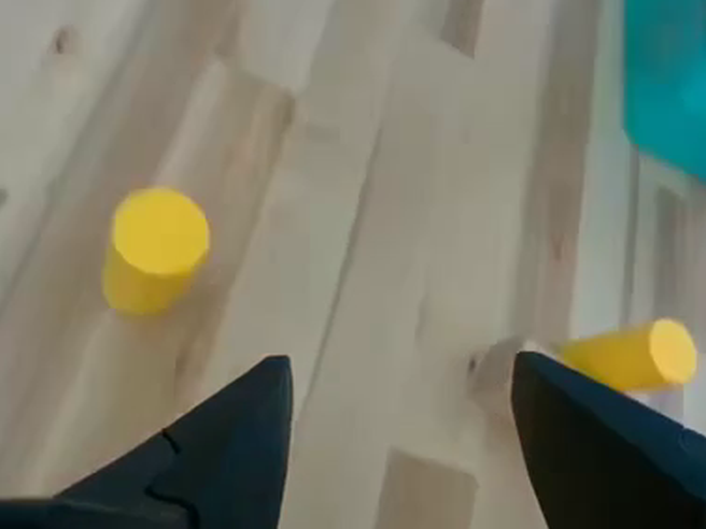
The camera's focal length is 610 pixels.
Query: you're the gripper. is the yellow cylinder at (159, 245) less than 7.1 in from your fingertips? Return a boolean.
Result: True
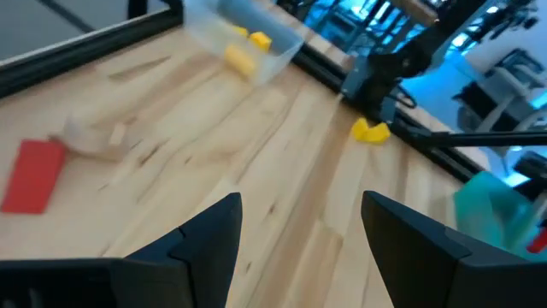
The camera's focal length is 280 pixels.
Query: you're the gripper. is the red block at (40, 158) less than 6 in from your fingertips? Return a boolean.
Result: False
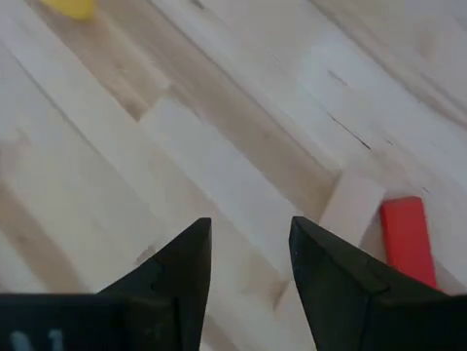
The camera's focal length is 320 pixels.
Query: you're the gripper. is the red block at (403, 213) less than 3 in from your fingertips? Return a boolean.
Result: False
